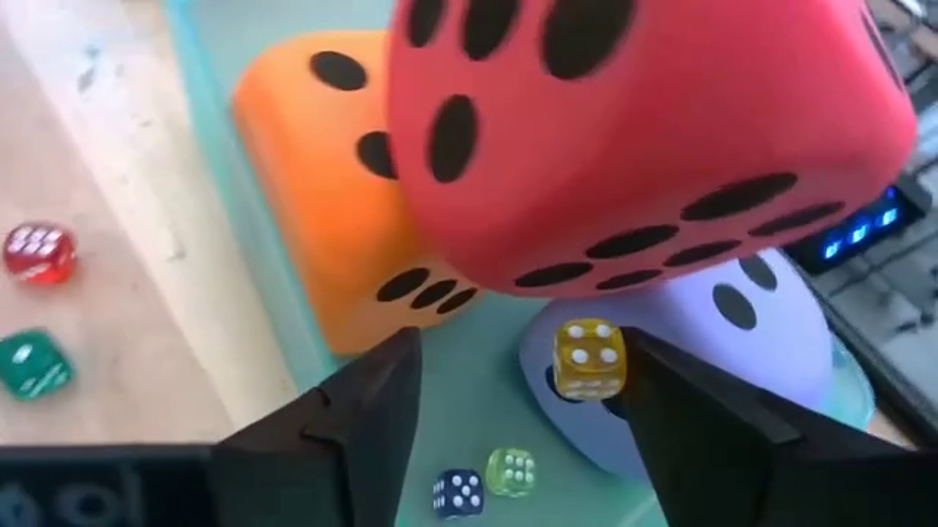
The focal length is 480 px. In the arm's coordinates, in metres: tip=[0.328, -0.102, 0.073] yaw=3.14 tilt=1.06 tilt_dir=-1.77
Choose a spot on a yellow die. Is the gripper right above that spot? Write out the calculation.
Yellow die: pixel (588, 338)
Going straight down, the gripper lands at: (522, 347)
Gap right in the picture ~ 0.009 m
Gap up in the picture ~ -0.003 m
Picture right, in the arm's axes = (cos(yaw), sin(yaw)) = (cos(3.14), sin(3.14)) = (-1.000, 0.002)
Picture up, in the arm's axes = (-sin(yaw), cos(yaw)) = (-0.002, -1.000)
Move = gap right * picture right + gap up * picture up = 0.009 * (-1.000, 0.002) + (-0.003) * (-0.002, -1.000) = (-0.009, 0.003) m
Goal = tip + move = (0.328, -0.102) + (-0.009, 0.003) = (0.319, -0.099) m
Length of the move = sqrt((-0.009)**2 + 0.003**2) = 0.009 m
Lined up (within 0.02 m)? 0.009 < 0.02, so yes
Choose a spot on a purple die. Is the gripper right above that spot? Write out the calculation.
Purple die: pixel (458, 488)
Going straight down, the gripper lands at: (522, 347)
Gap right in the picture ~ 0.009 m (measured parallel to the ground, though from here the point appears left of the landing spot)
Gap up in the picture ~ -0.013 m
Picture right, in the arm's axes = (cos(yaw), sin(yaw)) = (cos(3.14), sin(3.14)) = (-1.000, 0.002)
Picture up, in the arm's axes = (-sin(yaw), cos(yaw)) = (-0.002, -1.000)
Move = gap right * picture right + gap up * picture up = 0.009 * (-1.000, 0.002) + (-0.013) * (-0.002, -1.000) = (-0.009, 0.013) m
Goal = tip + move = (0.328, -0.102) + (-0.009, 0.013) = (0.319, -0.089) m
Length of the move = sqrt((-0.009)**2 + 0.013**2) = 0.016 m
Lined up (within 0.02 m)? 0.016 < 0.02, so yes
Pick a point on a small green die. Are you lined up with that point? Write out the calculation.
Small green die: pixel (37, 372)
Going straight down, the gripper lands at: (522, 347)
Gap right in the picture ~ -0.115 m
Gap up in the picture ~ 0.004 m
Picture right, in the arm's axes = (cos(yaw), sin(yaw)) = (cos(3.14), sin(3.14)) = (-1.000, 0.002)
Picture up, in the arm's axes = (-sin(yaw), cos(yaw)) = (-0.002, -1.000)
Move = gap right * picture right + gap up * picture up = -0.115 * (-1.000, 0.002) + 0.004 * (-0.002, -1.000) = (0.115, -0.004) m
Goal = tip + move = (0.328, -0.102) + (0.115, -0.004) = (0.443, -0.106) m
Length of the move = sqrt(0.115**2 + (-0.004)**2) = 0.115 m
Lined up (within 0.02 m)? 0.115 >= 0.02, so no
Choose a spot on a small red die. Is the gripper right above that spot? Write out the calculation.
Small red die: pixel (40, 242)
Going straight down, the gripper lands at: (522, 347)
Gap right in the picture ~ -0.131 m
Gap up in the picture ~ 0.042 m
Picture right, in the arm's axes = (cos(yaw), sin(yaw)) = (cos(3.14), sin(3.14)) = (-1.000, 0.002)
Picture up, in the arm's axes = (-sin(yaw), cos(yaw)) = (-0.002, -1.000)
Move = gap right * picture right + gap up * picture up = -0.131 * (-1.000, 0.002) + 0.042 * (-0.002, -1.000) = (0.131, -0.042) m
Goal = tip + move = (0.328, -0.102) + (0.131, -0.042) = (0.459, -0.144) m
Length of the move = sqrt(0.131**2 + (-0.042)**2) = 0.138 m
Lined up (within 0.02 m)? 0.138 >= 0.02, so no
